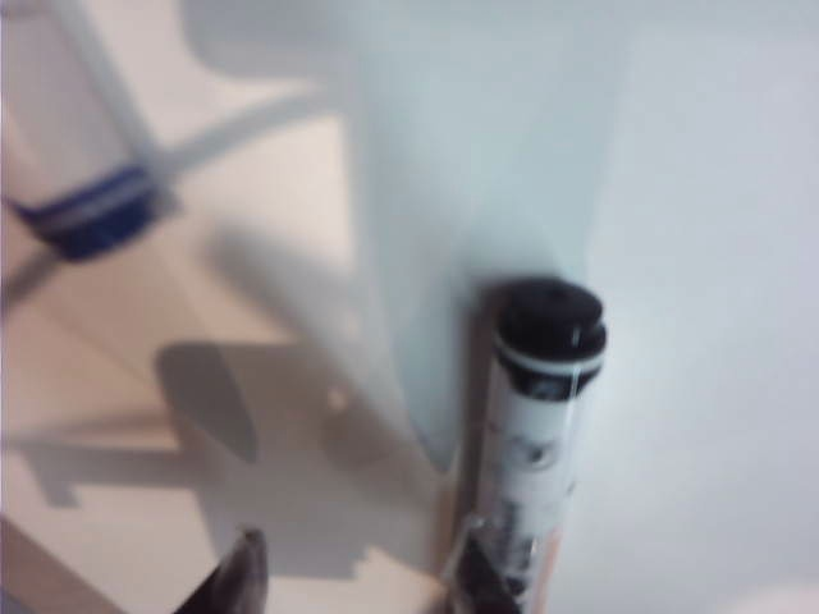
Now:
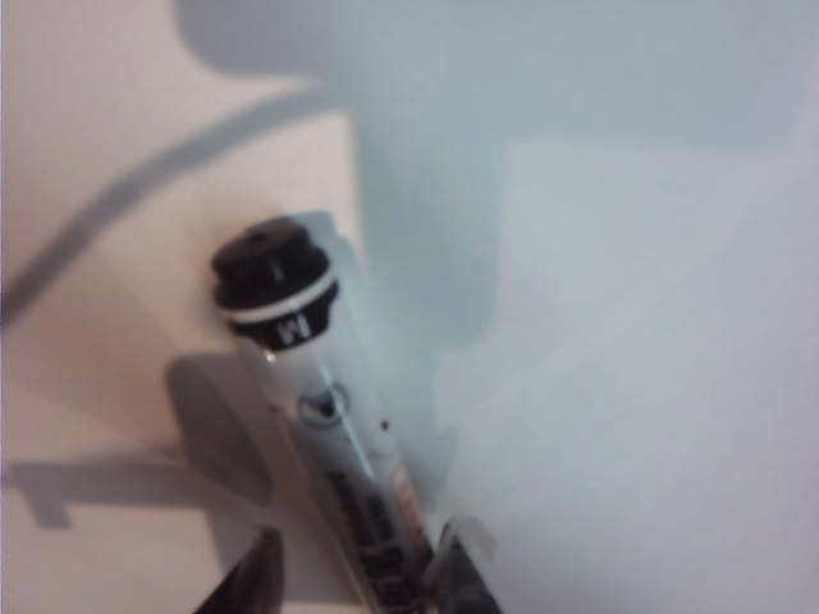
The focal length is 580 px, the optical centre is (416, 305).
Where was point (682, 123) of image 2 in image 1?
out of view
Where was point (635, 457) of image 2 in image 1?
out of view
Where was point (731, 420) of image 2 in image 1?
out of view
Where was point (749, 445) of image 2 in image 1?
out of view
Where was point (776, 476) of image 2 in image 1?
out of view
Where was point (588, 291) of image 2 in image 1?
out of view
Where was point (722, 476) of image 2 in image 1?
out of view
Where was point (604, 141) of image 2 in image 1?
out of view
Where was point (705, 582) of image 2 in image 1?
out of view
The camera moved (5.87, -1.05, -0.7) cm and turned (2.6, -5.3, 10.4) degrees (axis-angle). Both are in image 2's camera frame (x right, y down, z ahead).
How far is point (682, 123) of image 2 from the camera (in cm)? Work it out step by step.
Match in image 1: out of view, so can't triangulate
Depth by eye ≈ 7.4 cm
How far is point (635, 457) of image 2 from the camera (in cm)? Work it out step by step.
Match in image 1: out of view, so can't triangulate
Depth by eye ≈ 10.2 cm
